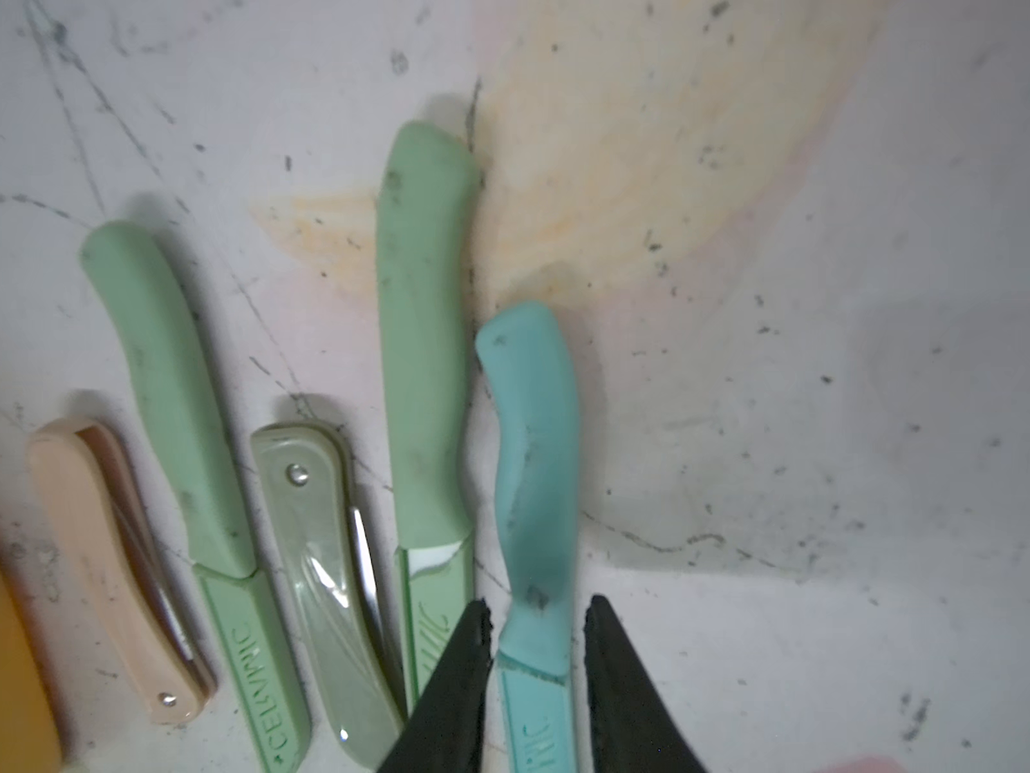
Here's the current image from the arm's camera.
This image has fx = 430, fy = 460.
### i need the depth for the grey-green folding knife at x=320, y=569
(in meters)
Approximately 0.110 meters

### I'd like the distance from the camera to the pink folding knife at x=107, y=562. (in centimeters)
Approximately 12.3 centimeters

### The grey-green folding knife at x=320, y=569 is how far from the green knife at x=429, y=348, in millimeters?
Approximately 64 millimeters

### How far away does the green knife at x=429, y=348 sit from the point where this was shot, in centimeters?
Approximately 9.0 centimeters

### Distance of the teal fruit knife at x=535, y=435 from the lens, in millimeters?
Approximately 88 millimeters

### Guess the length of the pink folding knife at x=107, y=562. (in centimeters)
Approximately 9.9 centimeters

